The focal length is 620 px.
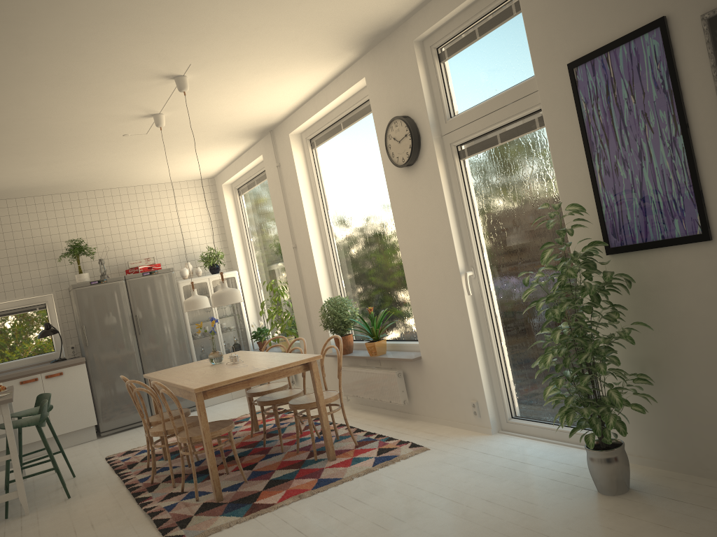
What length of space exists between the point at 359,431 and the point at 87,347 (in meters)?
3.67

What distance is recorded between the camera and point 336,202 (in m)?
5.94

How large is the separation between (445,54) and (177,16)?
1734 millimetres

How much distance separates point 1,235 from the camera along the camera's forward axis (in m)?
7.15

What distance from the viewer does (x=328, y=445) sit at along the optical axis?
14.2 ft

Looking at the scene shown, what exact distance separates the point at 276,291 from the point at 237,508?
4058 millimetres

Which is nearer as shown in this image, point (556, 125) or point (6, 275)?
point (556, 125)

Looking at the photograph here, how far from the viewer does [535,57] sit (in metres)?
3.37

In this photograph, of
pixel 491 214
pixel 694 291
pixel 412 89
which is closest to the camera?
pixel 694 291

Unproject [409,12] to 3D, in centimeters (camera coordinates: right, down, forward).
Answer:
(34, -168, 414)

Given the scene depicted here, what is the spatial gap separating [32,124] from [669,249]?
4.55m

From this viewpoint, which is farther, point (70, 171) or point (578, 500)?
point (70, 171)

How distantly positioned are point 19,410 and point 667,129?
6.60 m

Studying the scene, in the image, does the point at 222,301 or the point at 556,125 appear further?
the point at 222,301

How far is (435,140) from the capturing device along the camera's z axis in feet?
14.0

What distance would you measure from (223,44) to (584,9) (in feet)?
7.33

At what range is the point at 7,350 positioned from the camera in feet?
23.6

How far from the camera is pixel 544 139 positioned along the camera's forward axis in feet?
11.7

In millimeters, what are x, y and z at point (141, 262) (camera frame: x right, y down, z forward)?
(-2600, -17, 7450)

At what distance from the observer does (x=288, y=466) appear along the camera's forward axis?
14.5 ft

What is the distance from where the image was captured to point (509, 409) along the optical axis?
13.8 feet

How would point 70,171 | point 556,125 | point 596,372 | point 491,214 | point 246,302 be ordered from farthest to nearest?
point 246,302, point 70,171, point 491,214, point 556,125, point 596,372

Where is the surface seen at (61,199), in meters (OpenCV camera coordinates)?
(-3.58, -0.78, 7.49)
